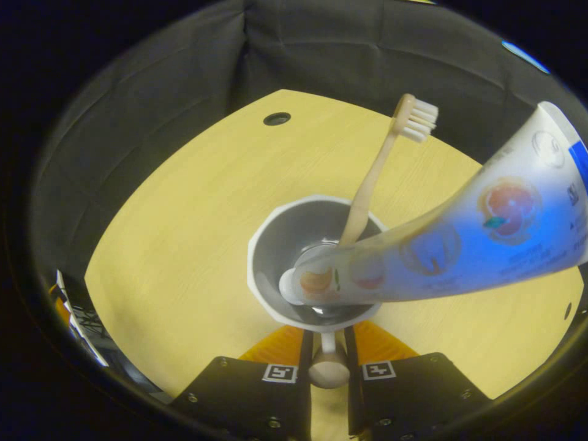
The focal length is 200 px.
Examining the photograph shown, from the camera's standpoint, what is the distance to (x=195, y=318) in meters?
0.231

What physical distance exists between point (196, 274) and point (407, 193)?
0.329m

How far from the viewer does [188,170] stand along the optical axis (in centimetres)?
38.8

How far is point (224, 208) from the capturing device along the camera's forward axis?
308 mm

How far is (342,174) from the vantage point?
288mm

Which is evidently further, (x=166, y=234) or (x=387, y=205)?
(x=166, y=234)

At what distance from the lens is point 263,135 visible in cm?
38.5

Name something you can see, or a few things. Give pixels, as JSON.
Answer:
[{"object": "toothbrush", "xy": [373, 174]}, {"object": "toothpaste", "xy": [460, 245]}, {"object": "cup", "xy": [277, 245]}]

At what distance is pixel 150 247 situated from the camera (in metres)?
0.315

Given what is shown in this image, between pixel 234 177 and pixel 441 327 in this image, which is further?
pixel 234 177

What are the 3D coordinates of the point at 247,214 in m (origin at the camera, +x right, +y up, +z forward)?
(-0.068, 0.012, 0.291)

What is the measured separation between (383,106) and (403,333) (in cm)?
52.2

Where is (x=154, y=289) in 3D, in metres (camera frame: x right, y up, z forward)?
(-0.254, -0.126, 0.271)

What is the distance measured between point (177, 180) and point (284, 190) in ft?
0.854

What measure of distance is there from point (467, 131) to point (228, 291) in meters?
0.540

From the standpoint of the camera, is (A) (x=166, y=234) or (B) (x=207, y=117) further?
(B) (x=207, y=117)

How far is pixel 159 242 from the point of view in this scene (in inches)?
12.36

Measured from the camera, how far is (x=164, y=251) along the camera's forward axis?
300 millimetres
